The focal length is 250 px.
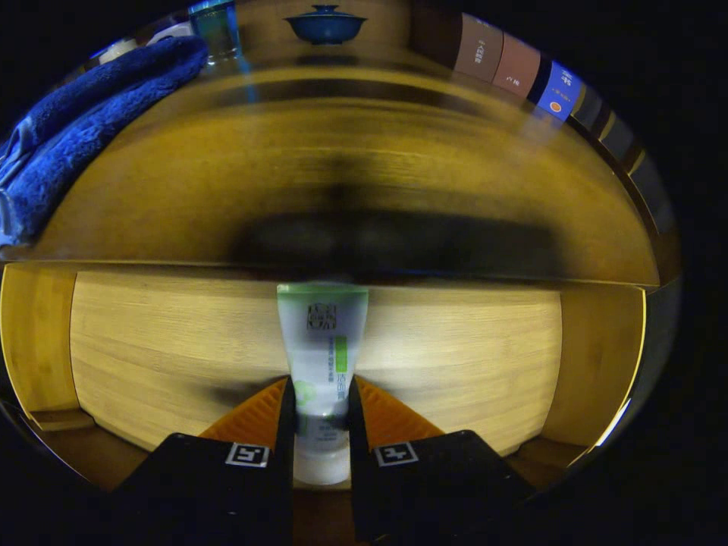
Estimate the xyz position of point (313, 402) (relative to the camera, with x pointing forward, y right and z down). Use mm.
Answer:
(106, -23, 74)

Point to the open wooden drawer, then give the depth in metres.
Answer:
(166, 356), 0.114 metres

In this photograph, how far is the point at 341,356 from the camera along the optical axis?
10.8 cm

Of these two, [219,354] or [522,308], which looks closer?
[219,354]

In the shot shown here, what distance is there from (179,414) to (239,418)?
0.097m

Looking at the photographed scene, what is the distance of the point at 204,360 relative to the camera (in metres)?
0.118

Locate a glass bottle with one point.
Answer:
(215, 29)

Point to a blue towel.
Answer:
(83, 129)

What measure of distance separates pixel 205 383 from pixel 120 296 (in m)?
0.095

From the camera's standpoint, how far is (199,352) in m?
0.118

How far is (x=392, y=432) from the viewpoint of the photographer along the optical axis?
0.079 m

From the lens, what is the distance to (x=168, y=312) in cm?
11.5

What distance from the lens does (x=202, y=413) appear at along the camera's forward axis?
0.115 m

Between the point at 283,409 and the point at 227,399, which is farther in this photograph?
the point at 227,399

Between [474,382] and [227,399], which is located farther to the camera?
[474,382]

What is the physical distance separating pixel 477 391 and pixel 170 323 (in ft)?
0.686

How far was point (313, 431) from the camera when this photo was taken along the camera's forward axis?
0.336ft

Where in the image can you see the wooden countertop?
[257,174]

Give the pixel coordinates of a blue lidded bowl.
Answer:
[325, 24]

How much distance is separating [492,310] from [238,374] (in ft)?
0.530

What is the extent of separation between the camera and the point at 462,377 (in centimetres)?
14.0

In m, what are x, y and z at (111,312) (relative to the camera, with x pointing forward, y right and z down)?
(0.108, -0.183, 0.031)
